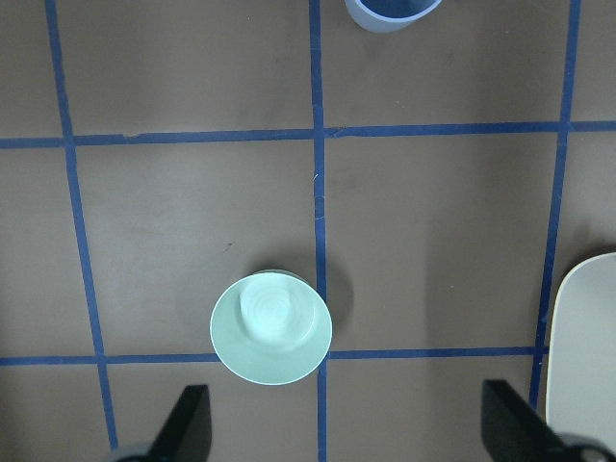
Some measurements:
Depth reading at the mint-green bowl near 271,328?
48.0cm
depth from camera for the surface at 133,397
50.3cm
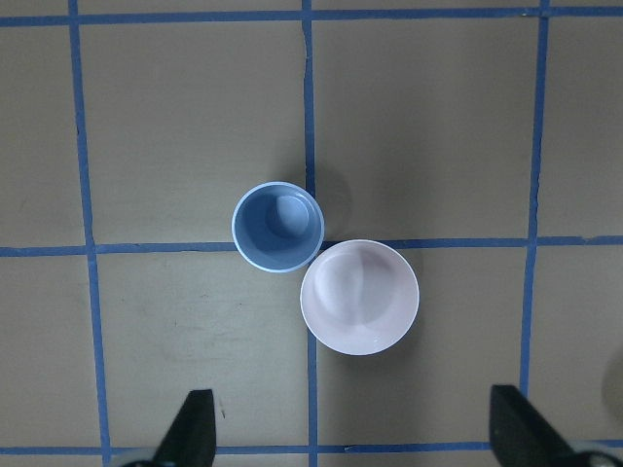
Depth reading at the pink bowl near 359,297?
49.5cm
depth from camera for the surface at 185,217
48.7cm
